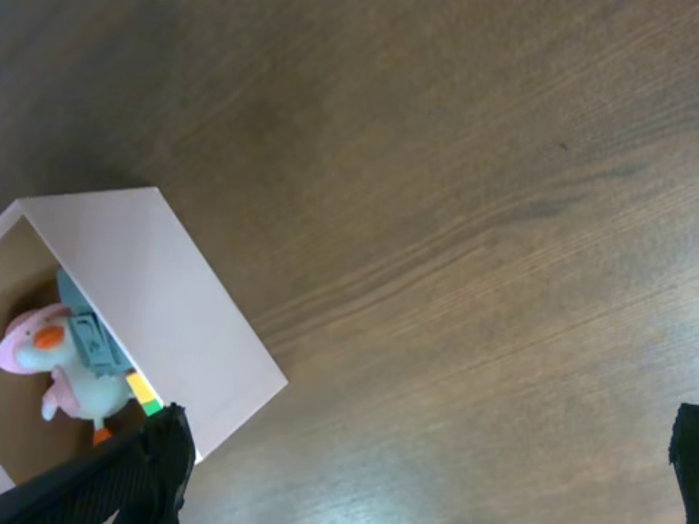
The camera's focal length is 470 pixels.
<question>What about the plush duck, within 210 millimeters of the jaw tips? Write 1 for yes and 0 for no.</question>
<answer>0</answer>
